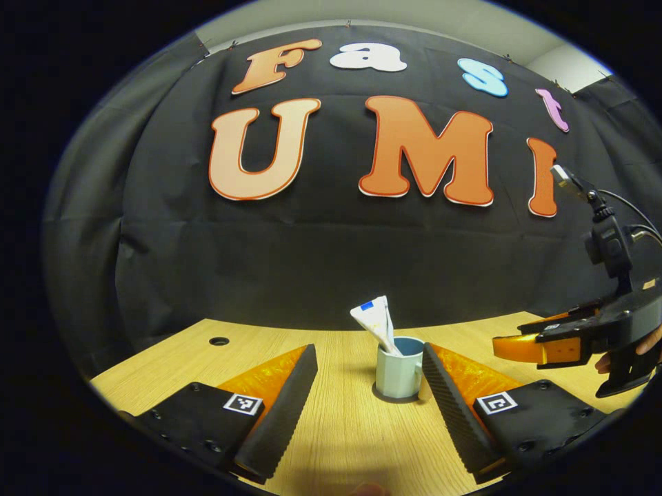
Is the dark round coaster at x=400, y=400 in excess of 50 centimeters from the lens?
Nope
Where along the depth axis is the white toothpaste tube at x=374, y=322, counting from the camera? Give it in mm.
284
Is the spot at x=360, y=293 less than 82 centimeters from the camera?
Yep
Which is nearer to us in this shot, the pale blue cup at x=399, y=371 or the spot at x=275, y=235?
pale blue cup at x=399, y=371
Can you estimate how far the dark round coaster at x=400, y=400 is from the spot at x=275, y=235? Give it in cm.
49.4
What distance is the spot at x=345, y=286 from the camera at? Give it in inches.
22.2
